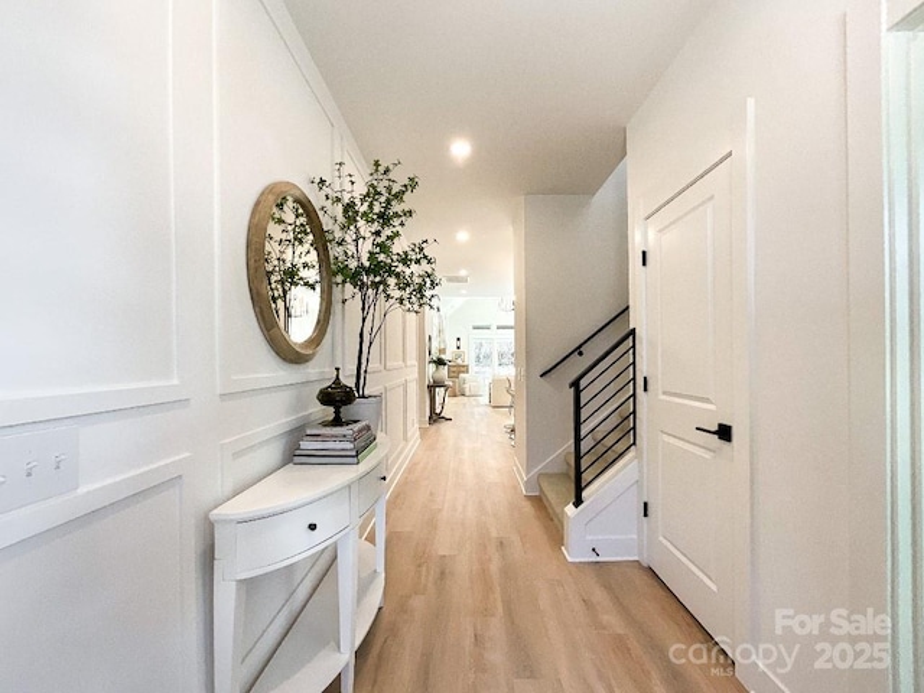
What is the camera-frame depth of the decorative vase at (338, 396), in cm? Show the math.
Edges: (337, 367), (331, 426)
Actual size parallel to the image plane ≈ 24.8 cm
Apparent size = √((337 - 331)² + (426 - 367)²) = 59 px
Focal length ≈ 420 px
Depth = focal length × actual size / apparent size = 420 × 24.8 / 59 = 176.5 cm
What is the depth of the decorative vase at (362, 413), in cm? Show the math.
Edges: (376, 394), (377, 433)
Actual size parallel to the image plane ≈ 18.8 cm
Apparent size = √((377 - 376)² + (433 - 394)²) = 39 px
Depth = focal length × actual size / apparent size = 420 × 18.8 / 39 = 202.5 cm
